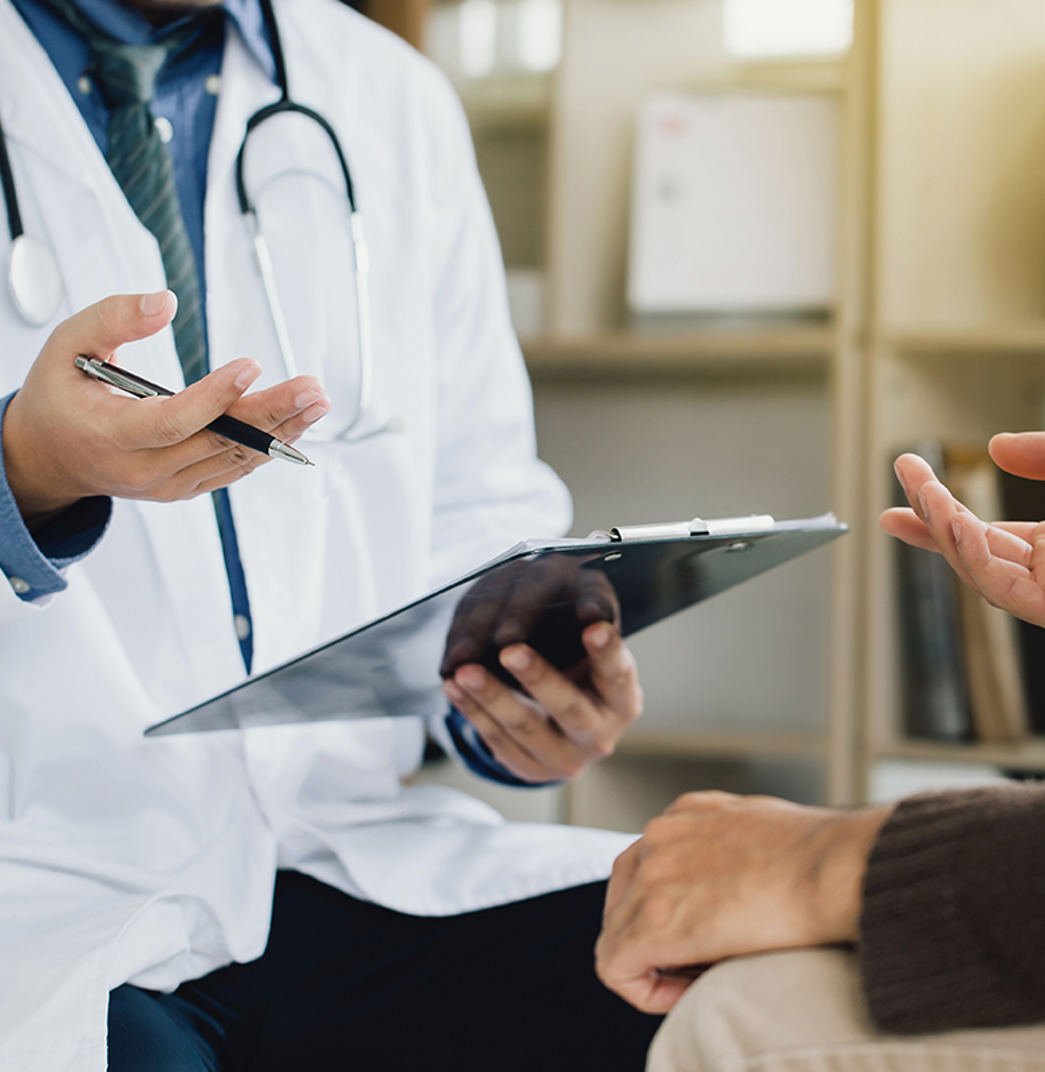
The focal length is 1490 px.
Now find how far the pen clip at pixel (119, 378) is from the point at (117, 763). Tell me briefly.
roughly 28.2 cm
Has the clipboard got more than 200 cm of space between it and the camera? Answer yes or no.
no
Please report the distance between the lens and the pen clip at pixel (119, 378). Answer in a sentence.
It's roughly 70.2 cm from the lens.
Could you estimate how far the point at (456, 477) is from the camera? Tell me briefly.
About 117.9 cm.
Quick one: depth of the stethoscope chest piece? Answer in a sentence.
The stethoscope chest piece sits about 90.1 cm away.
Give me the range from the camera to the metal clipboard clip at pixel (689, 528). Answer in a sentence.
The metal clipboard clip at pixel (689, 528) sits about 72.6 cm away.
